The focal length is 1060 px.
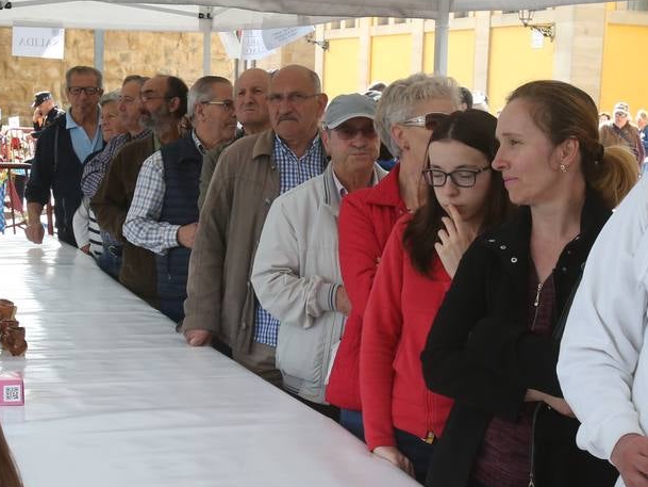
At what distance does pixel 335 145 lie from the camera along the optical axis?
3.35 metres

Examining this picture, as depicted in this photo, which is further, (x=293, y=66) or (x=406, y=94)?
(x=293, y=66)

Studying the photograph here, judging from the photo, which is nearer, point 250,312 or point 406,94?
point 406,94

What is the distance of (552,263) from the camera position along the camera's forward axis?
2.30 m

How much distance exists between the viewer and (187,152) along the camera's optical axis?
174 inches

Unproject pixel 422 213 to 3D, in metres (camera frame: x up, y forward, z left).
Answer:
(0.07, 2.60, -0.24)

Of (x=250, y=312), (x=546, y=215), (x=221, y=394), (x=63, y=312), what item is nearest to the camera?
(x=546, y=215)

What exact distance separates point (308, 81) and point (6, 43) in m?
22.2

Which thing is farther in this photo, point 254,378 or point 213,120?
point 213,120

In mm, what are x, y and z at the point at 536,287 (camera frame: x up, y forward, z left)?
(-95, 2294, -461)

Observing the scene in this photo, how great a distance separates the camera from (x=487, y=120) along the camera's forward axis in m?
2.55

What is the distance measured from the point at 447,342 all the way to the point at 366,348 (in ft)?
1.24

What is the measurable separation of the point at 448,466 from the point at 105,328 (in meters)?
2.11

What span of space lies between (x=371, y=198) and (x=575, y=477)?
1097 millimetres

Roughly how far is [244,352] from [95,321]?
32.9 inches

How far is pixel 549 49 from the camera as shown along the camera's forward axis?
25109 mm

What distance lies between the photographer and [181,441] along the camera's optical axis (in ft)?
8.52

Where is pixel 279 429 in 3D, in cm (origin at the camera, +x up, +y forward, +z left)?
(-48, 273, 12)

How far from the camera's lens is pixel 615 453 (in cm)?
165

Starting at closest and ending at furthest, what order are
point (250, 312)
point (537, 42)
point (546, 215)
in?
point (546, 215)
point (250, 312)
point (537, 42)

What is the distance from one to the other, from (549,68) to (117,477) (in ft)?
79.2

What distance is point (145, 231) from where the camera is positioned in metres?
4.32

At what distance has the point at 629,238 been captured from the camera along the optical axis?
5.91ft
